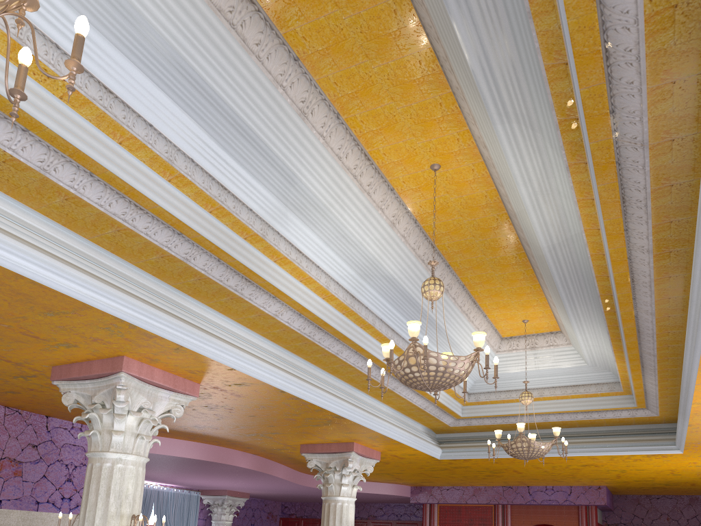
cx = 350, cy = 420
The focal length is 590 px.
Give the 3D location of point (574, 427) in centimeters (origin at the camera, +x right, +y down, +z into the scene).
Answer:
(395, 12, 1037)

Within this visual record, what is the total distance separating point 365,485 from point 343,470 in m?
5.76

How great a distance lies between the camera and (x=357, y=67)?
4196mm

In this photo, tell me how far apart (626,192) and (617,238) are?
65 cm

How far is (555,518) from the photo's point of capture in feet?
48.2

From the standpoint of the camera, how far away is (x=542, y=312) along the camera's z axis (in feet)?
27.3

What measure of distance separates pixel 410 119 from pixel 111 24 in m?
2.28

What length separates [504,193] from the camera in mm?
5333

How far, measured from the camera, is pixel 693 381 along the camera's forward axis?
18.2 feet

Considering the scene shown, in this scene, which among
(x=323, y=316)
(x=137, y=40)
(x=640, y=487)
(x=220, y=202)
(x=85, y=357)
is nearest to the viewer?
(x=137, y=40)

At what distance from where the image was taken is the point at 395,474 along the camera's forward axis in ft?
45.4

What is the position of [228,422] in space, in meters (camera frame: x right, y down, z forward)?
(-1.76, 0.02, 8.48)

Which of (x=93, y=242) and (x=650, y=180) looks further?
(x=93, y=242)

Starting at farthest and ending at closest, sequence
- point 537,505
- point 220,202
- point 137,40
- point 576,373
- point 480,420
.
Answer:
point 537,505 → point 480,420 → point 576,373 → point 220,202 → point 137,40

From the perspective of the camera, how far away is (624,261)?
15.3 ft

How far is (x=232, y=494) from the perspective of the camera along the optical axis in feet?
55.3

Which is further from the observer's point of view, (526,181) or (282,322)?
(282,322)

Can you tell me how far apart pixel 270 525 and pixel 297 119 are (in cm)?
1703

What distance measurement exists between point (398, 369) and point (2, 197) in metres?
3.06

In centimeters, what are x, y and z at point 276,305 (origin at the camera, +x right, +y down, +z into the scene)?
(-72, -113, 577)

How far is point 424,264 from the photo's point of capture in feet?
21.8

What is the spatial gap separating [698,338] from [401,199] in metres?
2.95

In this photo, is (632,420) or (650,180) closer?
(650,180)
